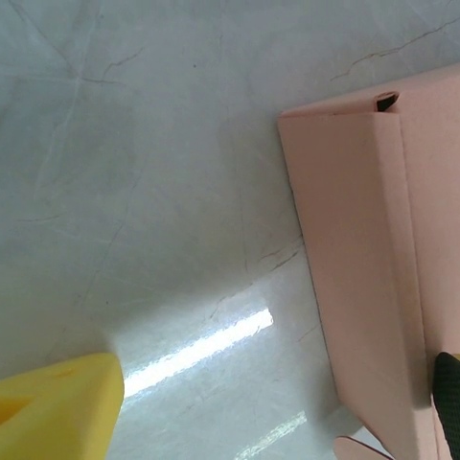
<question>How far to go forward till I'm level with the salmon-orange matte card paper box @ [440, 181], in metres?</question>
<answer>0.007 metres.</answer>
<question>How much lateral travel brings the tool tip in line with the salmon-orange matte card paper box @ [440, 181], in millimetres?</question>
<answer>Right 34 millimetres.</answer>
